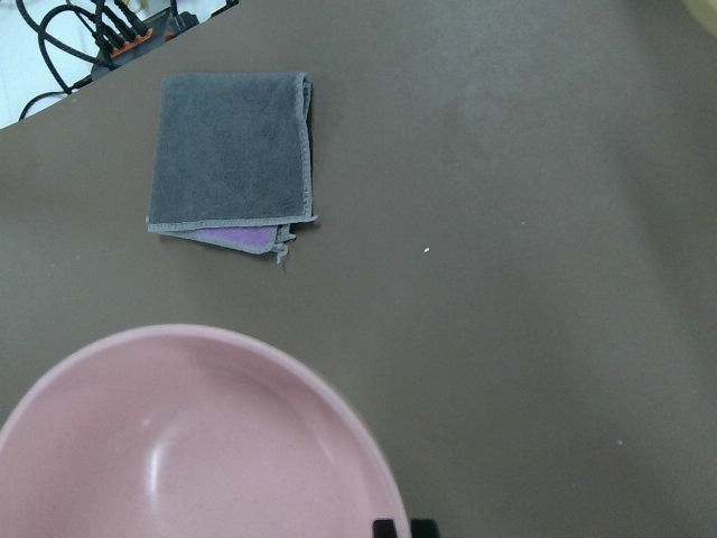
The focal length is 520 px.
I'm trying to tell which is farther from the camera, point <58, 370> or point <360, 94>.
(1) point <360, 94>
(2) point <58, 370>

1

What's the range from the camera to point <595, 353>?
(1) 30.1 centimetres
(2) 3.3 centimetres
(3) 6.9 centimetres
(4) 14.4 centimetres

1

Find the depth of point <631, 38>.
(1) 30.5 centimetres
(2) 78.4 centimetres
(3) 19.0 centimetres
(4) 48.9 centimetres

1

